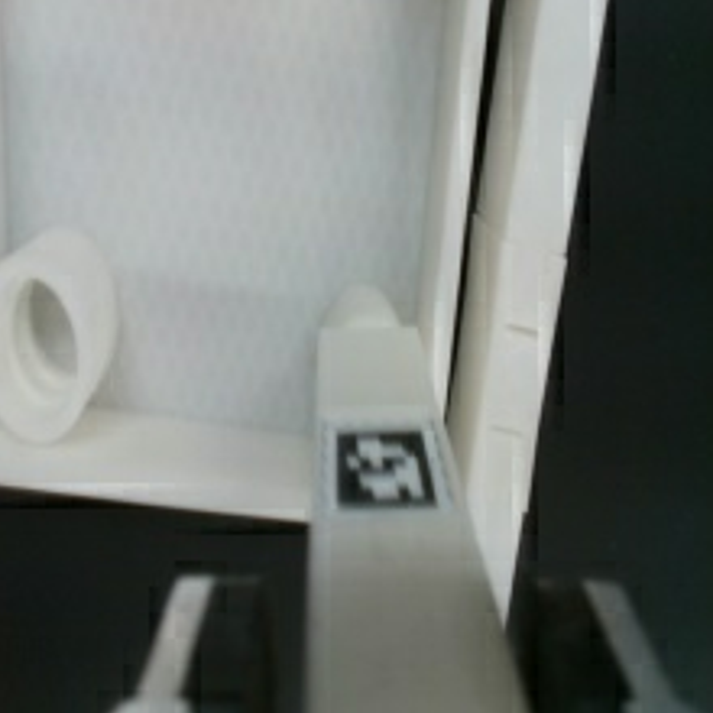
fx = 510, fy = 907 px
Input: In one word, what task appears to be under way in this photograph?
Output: Grasping
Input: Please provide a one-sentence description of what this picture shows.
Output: A long, pale block bearing a black-and-white square marker extends between blurred gripper fingers towards a white-edged enclosure with a patterned floor, with a white ring-shaped piece at the left and a dark surface around it.
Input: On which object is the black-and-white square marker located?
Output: On the long, pale block
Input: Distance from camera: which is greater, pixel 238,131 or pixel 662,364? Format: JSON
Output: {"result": "pixel 662,364"}
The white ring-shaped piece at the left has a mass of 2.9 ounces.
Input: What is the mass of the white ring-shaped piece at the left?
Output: The white ring-shaped piece has a mass of 2.9 ounces.
